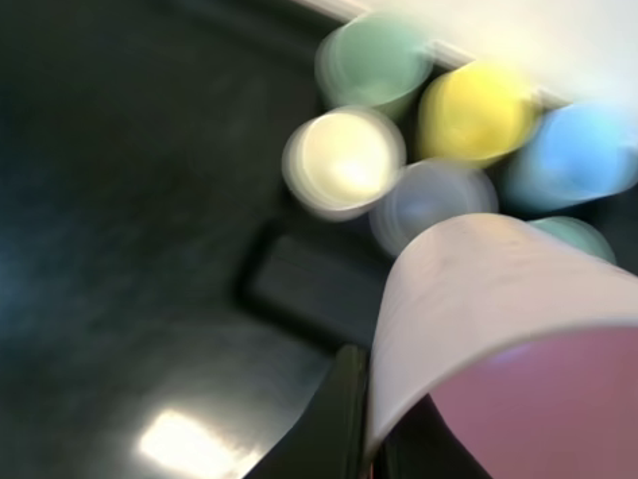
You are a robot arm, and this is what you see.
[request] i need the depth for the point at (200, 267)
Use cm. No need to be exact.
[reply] 39 centimetres
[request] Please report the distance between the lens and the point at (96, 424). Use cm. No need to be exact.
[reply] 37 centimetres
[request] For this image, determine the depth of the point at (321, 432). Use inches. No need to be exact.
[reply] 3 inches
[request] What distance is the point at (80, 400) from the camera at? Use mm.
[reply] 372 millimetres
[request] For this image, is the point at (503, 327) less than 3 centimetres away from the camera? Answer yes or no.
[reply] No
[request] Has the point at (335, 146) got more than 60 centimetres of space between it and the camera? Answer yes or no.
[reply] No
